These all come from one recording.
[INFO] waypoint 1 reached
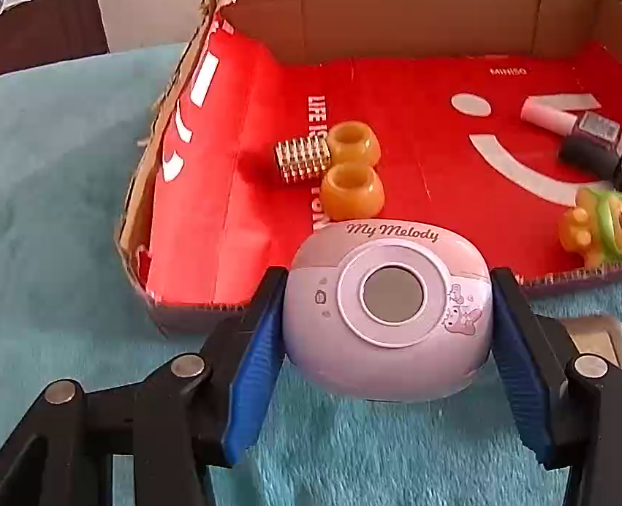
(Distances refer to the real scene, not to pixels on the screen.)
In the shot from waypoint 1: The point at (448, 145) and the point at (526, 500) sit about two hundred twenty-three millimetres from each other.
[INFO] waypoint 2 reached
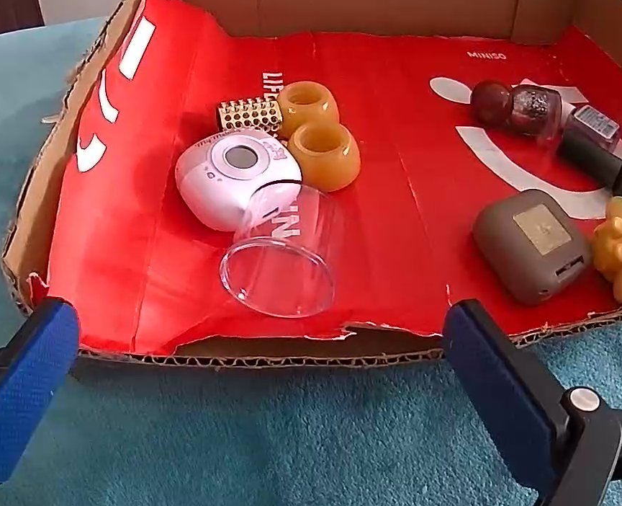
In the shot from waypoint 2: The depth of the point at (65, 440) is one hundred thirty millimetres.
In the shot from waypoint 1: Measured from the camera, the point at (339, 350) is ninety-seven millimetres away.
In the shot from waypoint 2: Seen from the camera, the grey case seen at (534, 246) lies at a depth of one hundred sixty-eight millimetres.
